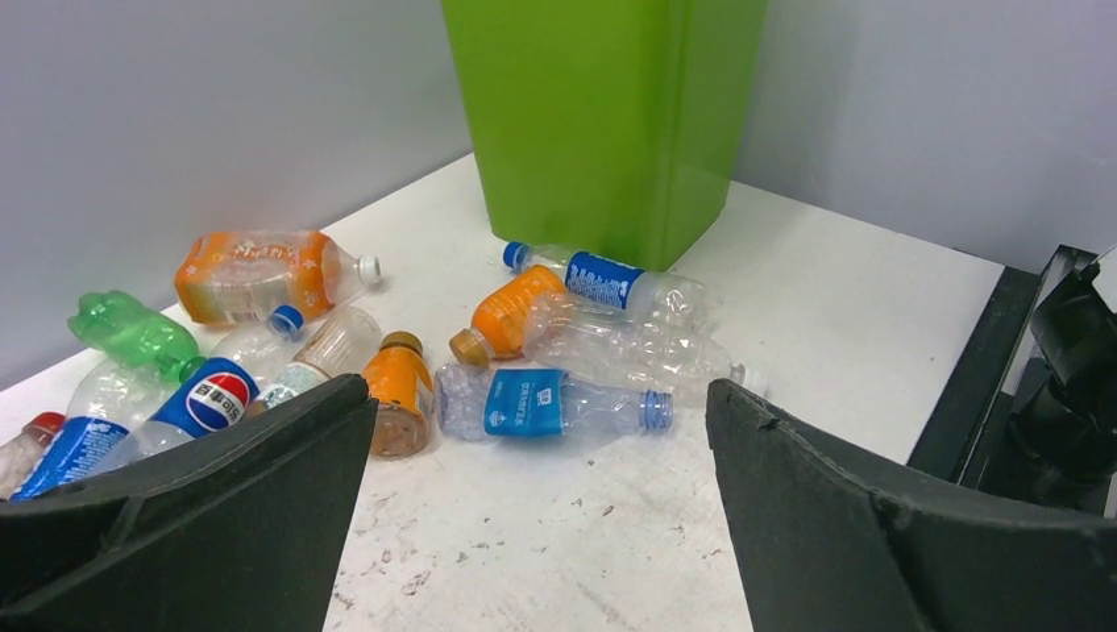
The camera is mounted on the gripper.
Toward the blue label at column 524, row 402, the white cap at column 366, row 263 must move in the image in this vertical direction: down.
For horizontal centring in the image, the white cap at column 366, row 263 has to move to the right.
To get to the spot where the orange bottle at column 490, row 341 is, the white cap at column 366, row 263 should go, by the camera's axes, 14.6 cm to the right, 8.2 cm down and 9.5 cm back.
